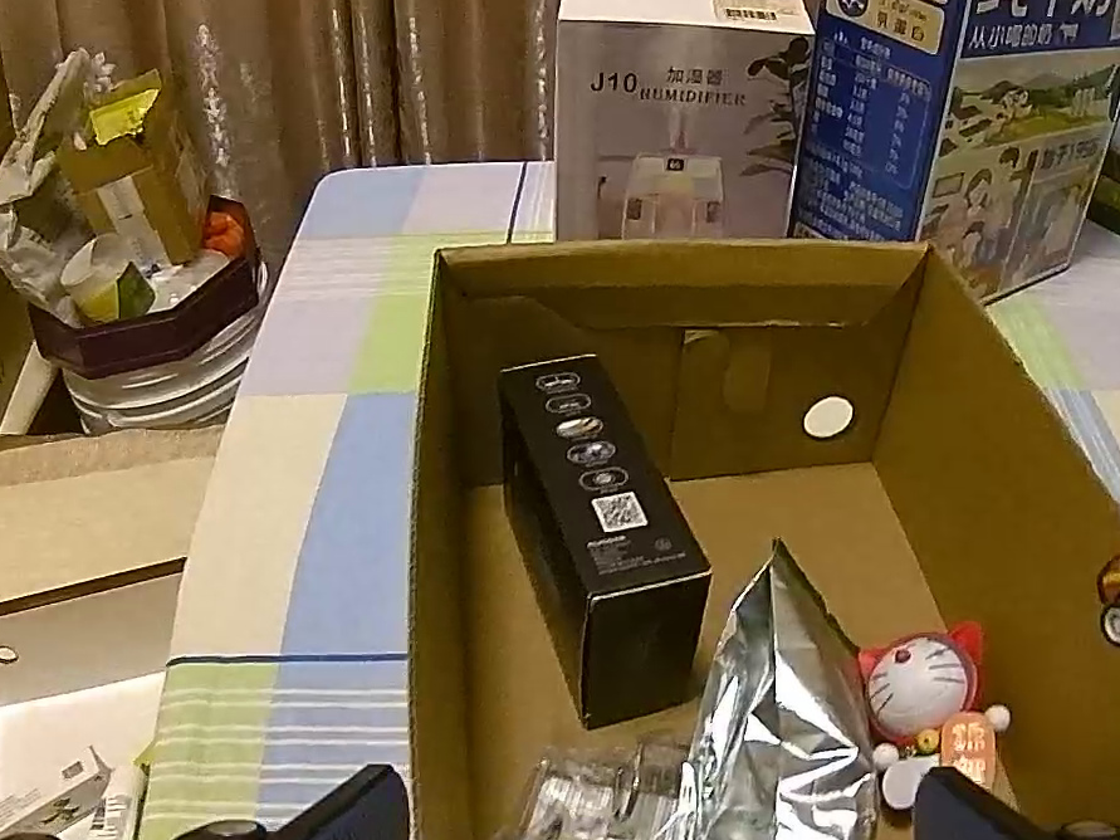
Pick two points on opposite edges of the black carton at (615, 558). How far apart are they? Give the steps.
Real span ~ 14.7 cm
Edges: (545, 363), (668, 707)
Span in the image = sqrt((668 - 545)**2 + (707 - 363)**2) = 365 px
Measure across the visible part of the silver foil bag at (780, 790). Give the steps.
Real span ~ 6.3 cm
Edges: (683, 775), (878, 806)
Span in the image = sqrt((878 - 683)**2 + (806 - 775)**2) = 197 px
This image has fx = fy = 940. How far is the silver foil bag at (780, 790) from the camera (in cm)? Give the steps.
Distance from the camera = focal length * real span / span in the image = 940 * 6.3 / 197 = 30.1 cm
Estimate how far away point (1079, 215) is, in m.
0.60
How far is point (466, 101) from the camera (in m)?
1.42
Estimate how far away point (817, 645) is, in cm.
31.7
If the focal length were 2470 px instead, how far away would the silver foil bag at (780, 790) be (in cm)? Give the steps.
Distance from the camera = focal length * real span / span in the image = 2470 * 6.3 / 197 = 79.0 cm
